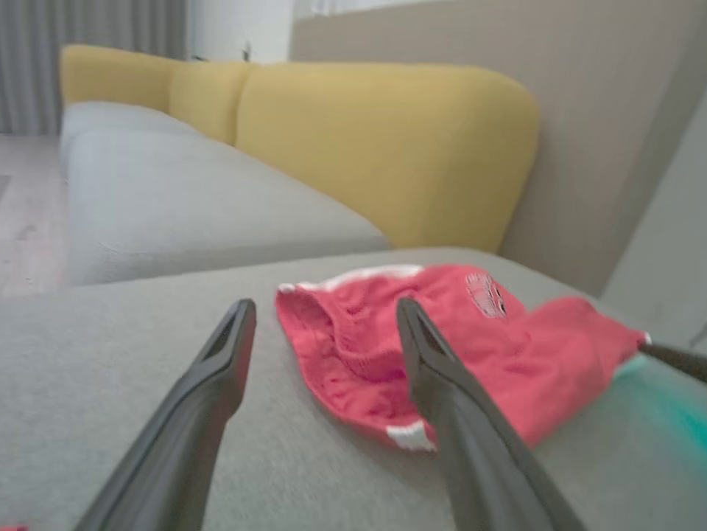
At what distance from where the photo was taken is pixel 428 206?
0.759 metres

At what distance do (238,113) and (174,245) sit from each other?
1160mm

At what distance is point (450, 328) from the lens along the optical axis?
0.246m

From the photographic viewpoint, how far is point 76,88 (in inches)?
79.84

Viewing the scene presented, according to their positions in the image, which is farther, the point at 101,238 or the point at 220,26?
the point at 220,26

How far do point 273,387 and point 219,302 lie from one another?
0.118 m

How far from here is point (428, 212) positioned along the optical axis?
76.3 cm

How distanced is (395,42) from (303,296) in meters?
1.197

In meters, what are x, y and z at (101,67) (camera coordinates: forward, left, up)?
(2.047, 1.509, 1.193)

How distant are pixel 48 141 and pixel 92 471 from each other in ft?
10.333

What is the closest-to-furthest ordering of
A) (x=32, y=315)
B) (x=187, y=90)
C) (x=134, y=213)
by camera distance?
(x=32, y=315) < (x=134, y=213) < (x=187, y=90)

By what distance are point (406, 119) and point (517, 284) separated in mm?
435

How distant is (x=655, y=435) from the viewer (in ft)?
0.914

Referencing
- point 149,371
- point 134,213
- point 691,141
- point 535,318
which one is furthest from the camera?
point 691,141

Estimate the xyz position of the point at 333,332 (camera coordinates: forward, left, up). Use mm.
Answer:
(245, 14, -46)

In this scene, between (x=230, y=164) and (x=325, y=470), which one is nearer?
(x=325, y=470)

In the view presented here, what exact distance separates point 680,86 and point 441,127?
0.468 m

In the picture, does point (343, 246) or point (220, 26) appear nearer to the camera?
point (343, 246)

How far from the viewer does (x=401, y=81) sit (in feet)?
2.660

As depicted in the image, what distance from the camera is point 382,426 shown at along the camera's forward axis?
183 mm

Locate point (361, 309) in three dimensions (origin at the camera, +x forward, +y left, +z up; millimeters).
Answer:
(283, -6, -35)

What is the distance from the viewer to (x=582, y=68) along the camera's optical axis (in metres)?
0.798

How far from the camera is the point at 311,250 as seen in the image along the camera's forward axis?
2.072 ft
